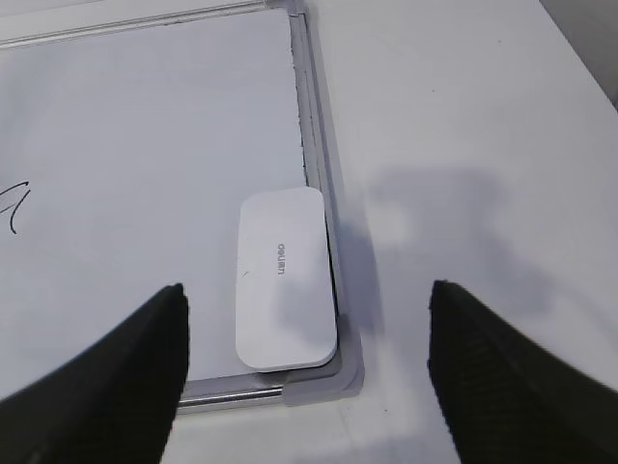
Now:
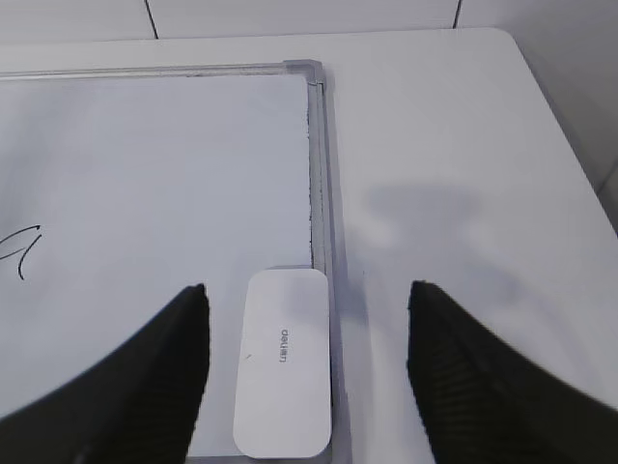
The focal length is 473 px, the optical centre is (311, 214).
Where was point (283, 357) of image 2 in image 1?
[281, 269]
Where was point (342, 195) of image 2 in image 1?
[333, 120]
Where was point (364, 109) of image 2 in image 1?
[350, 35]
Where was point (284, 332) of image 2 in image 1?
[280, 246]
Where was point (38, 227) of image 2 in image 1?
[26, 183]
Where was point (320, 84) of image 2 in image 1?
[302, 14]
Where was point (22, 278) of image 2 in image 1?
[15, 232]
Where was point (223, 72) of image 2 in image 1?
[201, 17]
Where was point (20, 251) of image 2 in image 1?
[11, 207]
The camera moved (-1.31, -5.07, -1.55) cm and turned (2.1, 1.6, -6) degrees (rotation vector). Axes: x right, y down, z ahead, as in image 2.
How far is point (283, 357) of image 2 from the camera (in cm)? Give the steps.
Match in image 1: (281, 269)
Lens distortion: small
Corrected for the turn = (281, 269) rotated by (-2.1, -1.6, 6) degrees = (261, 283)
Parallax in y = 283 - 357 = -74 px
Pixels from centre = 283 - 214 = 69 px
Depth = (focal length * move down - pixels from centre * move ahead) / parallax = (473 * (-5.07) - 69 * (-1.55)) / (-74) = (-2398.11 - (-106.95)) / (-74) = -2291.16 / (-74) = 31.0 cm
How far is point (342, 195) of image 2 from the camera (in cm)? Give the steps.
Match in image 1: (333, 120)
Lens distortion: small
Corrected for the turn = (333, 120) rotated by (-2.1, -1.6, 6) degrees = (328, 140)
Parallax in y = 140 - 195 = -55 px
Pixels from centre = 140 - 214 = -74 px
Depth = (focal length * move down - pixels from centre * move ahead) / parallax = (473 * (-5.07) - (-74) * (-1.55)) / (-55) = (-2398.11 - 114.7) / (-55) = -2512.81 / (-55) = 45.7 cm
